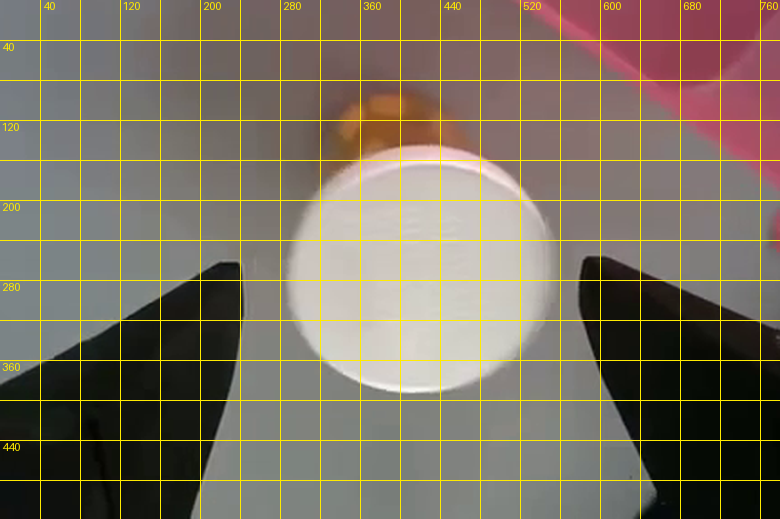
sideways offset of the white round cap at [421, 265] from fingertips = 0.2 cm to the left
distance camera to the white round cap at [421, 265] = 9.3 cm
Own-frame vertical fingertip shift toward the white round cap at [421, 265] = Up
